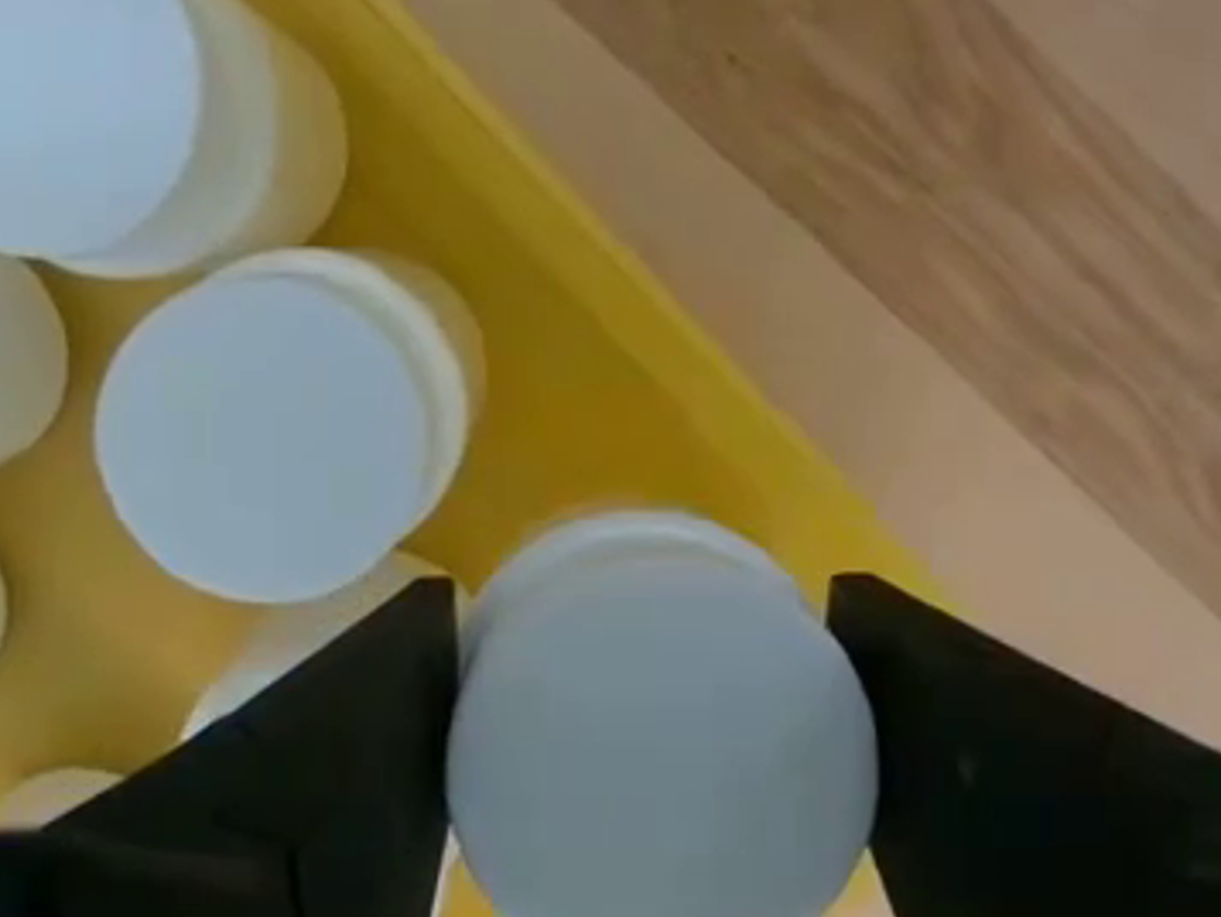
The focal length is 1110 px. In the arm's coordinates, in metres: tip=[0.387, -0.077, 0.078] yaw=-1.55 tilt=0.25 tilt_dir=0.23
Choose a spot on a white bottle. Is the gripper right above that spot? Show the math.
White bottle: pixel (654, 740)
Going straight down, the gripper lands at: (658, 629)
Error right in the picture ≈ -0.001 m
Error up in the picture ≈ -0.004 m
Picture right, in the arm's axes = (cos(yaw), sin(yaw)) = (cos(-1.55), sin(-1.55)) = (0.021, -1.000)
Picture up, in the arm's axes = (-sin(yaw), cos(yaw)) = (1.000, 0.021)
Move = error right × picture right + error up × picture up = -0.001 × (0.021, -1.000) + (-0.004) × (1.000, 0.021) = (-0.004, 0.001) m
Target = tip + move = (0.387, -0.077) + (-0.004, 0.001) = (0.383, -0.076) m
Length of the move = √((-0.004)² + 0.001²) = 0.004 m
Lined up (within 0.02 m)? 0.004 < 0.02, so yes
